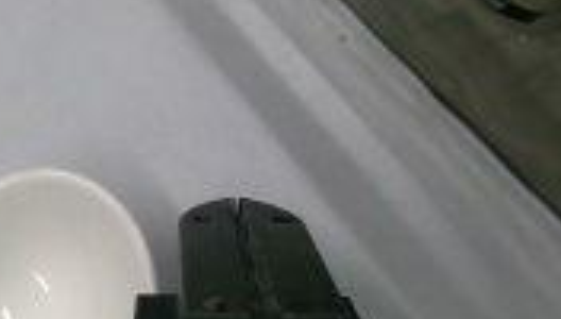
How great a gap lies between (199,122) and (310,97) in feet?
0.072

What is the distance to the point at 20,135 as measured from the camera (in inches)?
5.28

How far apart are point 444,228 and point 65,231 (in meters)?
0.065

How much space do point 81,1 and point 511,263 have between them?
0.101m

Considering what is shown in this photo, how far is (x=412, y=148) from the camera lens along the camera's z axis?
5.24 inches

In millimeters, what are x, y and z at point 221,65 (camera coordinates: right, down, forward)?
(-12, -19, 142)

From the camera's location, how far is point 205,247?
86 mm

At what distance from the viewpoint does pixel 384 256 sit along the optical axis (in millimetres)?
123

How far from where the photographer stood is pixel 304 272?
81 mm

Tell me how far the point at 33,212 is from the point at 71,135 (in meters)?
0.035

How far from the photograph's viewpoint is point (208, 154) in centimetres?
13.2

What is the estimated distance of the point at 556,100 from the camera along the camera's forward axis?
0.360ft

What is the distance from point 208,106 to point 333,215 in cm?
3.3

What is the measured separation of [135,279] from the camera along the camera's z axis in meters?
0.098

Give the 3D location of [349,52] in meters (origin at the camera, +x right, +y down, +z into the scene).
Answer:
(0.013, -0.021, 0.143)

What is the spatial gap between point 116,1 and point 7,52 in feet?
0.085

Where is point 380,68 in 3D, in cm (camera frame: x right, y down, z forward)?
(1.9, -1.7, 14.1)

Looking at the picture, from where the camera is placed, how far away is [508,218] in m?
0.127
